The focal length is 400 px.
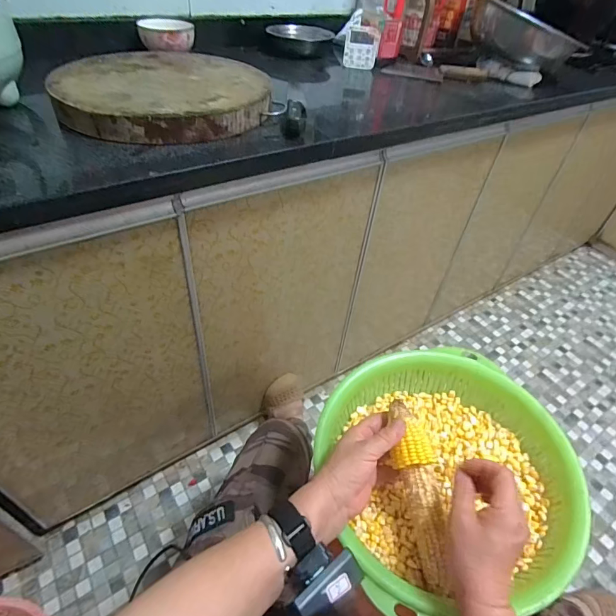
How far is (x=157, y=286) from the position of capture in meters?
0.632

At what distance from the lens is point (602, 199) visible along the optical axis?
1.642 m

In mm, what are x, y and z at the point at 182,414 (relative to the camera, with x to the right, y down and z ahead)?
(-290, 245, 914)

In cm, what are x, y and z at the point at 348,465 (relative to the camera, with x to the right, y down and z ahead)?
(4.3, 16.7, 42.0)

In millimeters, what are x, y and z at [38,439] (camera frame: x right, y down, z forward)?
(-472, 230, 694)

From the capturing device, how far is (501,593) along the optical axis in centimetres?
34.7

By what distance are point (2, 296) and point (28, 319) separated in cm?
5.4

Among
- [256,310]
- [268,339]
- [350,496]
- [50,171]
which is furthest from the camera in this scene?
[268,339]

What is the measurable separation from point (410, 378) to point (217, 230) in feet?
1.248

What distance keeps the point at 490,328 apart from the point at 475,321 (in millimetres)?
55

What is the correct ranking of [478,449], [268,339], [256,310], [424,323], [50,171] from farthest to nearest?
[424,323] → [268,339] → [256,310] → [478,449] → [50,171]

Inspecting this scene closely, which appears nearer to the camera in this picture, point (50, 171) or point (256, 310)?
point (50, 171)

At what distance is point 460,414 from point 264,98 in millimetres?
558

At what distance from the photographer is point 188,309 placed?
0.699 m

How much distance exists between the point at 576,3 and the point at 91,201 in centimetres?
137.9

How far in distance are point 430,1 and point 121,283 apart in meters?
0.926

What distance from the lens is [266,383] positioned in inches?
40.90

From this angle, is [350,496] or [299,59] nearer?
[350,496]

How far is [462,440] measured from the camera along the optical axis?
538mm

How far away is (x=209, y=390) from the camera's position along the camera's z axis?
0.897 meters

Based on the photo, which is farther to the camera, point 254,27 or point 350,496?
point 254,27

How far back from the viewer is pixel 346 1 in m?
1.002

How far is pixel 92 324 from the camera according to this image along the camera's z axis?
60.8 cm
